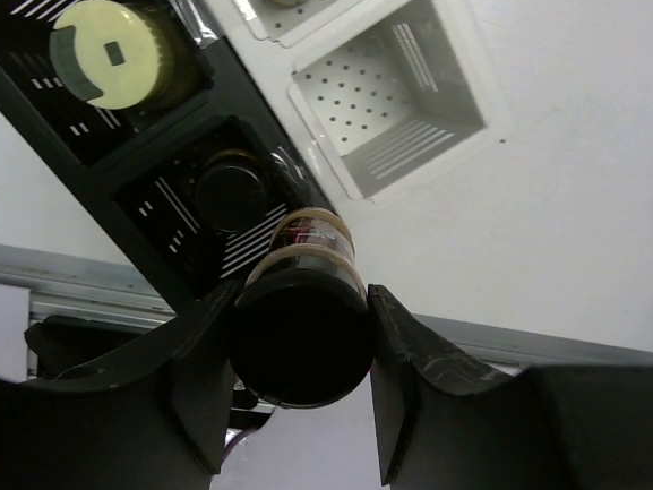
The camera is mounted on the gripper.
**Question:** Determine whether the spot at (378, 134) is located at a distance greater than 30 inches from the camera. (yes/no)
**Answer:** No.

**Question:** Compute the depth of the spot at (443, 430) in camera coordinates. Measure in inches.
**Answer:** 2.3

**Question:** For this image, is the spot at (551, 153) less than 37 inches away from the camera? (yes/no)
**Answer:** Yes.

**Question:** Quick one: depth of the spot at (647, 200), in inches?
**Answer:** 16.4

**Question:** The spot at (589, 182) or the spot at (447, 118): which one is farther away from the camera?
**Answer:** spot at (589, 182)

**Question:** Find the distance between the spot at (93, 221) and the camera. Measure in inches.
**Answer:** 14.0

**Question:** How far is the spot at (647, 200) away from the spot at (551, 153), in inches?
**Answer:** 4.6

